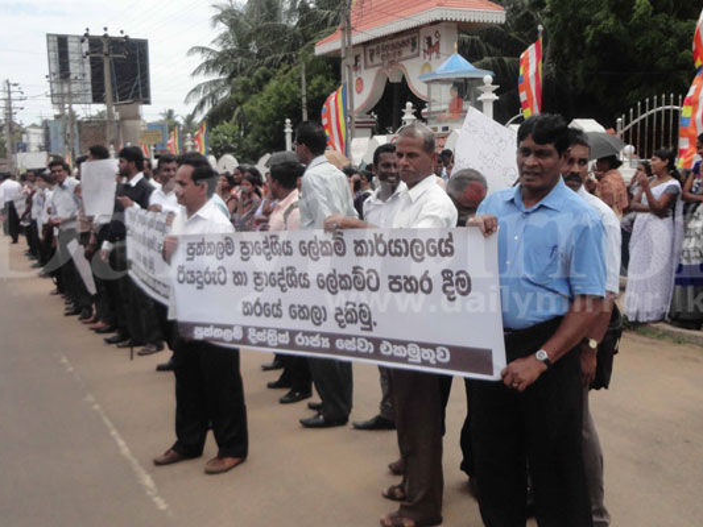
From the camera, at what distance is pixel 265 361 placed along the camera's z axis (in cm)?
685

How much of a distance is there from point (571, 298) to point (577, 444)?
52 cm

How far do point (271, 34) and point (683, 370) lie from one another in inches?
1231

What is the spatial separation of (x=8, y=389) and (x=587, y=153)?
5.13 metres

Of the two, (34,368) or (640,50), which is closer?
(34,368)

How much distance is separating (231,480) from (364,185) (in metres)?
5.57

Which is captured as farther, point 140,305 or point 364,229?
point 140,305

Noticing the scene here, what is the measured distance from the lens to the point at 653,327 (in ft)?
22.9

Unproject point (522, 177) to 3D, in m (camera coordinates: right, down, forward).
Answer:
(0.62, -0.31, 2.62)

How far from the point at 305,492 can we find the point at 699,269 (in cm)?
461

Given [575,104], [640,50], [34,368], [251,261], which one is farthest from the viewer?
[575,104]

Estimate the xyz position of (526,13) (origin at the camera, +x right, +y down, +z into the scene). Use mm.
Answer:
(6908, -9843, 28522)

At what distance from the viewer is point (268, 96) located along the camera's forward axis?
95.6 ft

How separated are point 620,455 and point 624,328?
3296mm

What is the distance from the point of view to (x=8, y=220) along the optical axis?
1998 centimetres

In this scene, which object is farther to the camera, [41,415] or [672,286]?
[672,286]

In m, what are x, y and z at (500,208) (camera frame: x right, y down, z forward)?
(0.56, -0.20, 2.71)

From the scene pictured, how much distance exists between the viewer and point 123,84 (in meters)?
46.0

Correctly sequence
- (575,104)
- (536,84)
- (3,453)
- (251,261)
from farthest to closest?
1. (575,104)
2. (536,84)
3. (3,453)
4. (251,261)

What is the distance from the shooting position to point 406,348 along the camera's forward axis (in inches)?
124

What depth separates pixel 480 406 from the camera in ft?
9.00

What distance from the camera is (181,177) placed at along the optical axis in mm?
4046

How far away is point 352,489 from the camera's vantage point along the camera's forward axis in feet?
12.8
